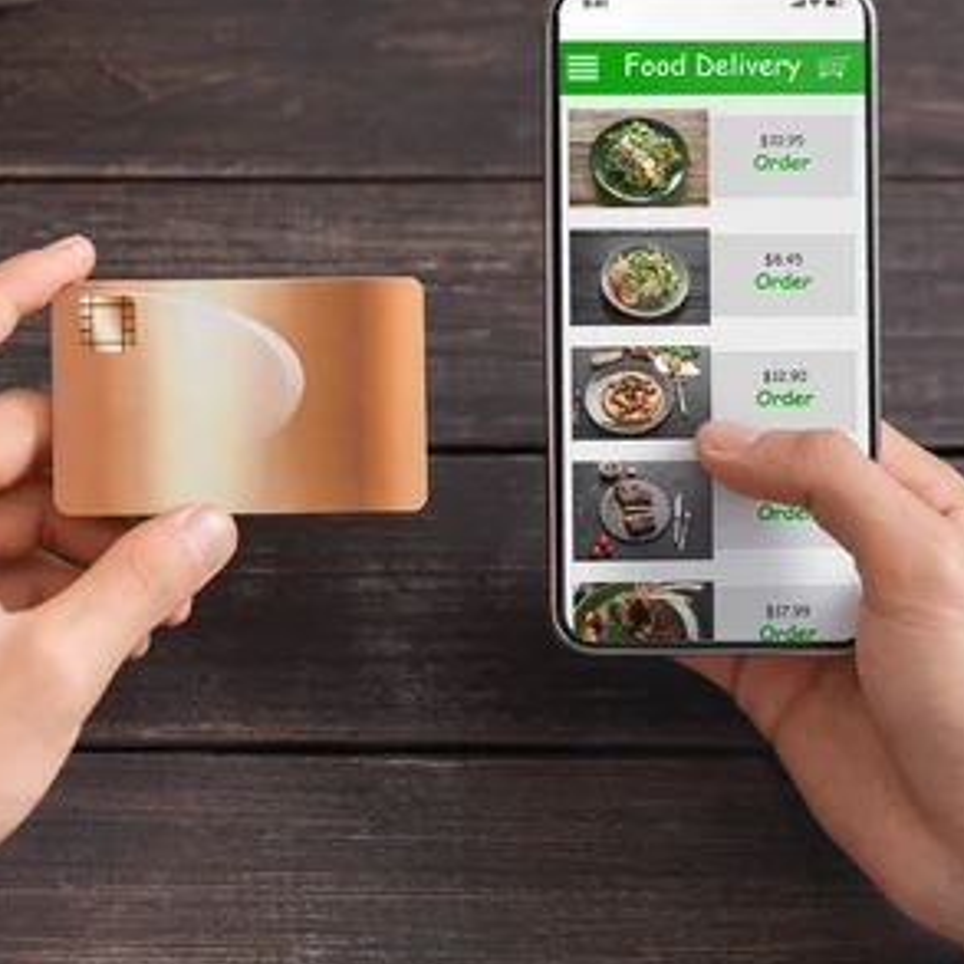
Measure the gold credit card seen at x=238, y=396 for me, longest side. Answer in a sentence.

The length of the gold credit card seen at x=238, y=396 is about 8.7 cm.

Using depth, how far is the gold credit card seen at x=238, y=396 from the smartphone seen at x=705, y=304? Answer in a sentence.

Going straight from the gold credit card seen at x=238, y=396 to the smartphone seen at x=705, y=304 covers 11.4 cm.

